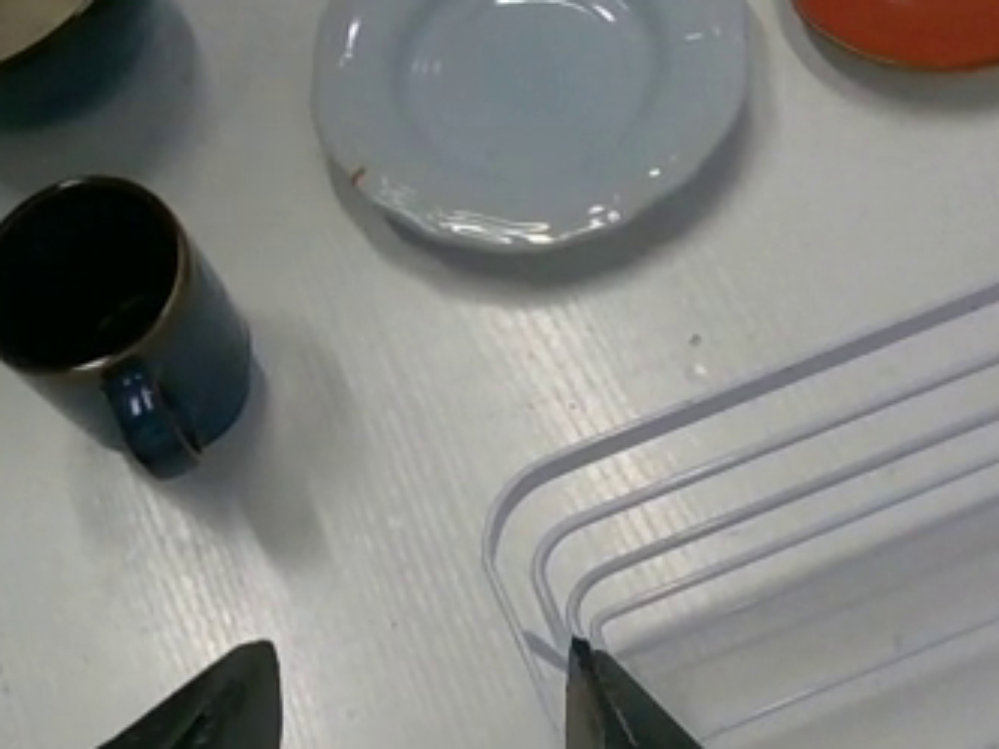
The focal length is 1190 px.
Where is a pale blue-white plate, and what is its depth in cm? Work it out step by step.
Position in the image: (534, 61)
Opposite edges: (314, 67), (750, 67)
Apparent span = 750 − 314 = 436 px
Actual span ≈ 15.0 cm
Distance = focal length × actual span / apparent span = 1190 × 15.0 / 436 = 40.9 cm
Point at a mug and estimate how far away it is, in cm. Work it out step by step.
Position in the image: (97, 302)
Opposite edges: (10, 213), (232, 421)
Apparent span = √((232 − 10)² + (421 − 213)²) = 304 px
Actual span ≈ 9.1 cm
Distance = focal length × actual span / apparent span = 1190 × 9.1 / 304 = 35.6 cm
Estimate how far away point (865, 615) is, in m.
0.348
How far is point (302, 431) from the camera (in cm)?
39.3
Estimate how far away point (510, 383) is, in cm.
38.7
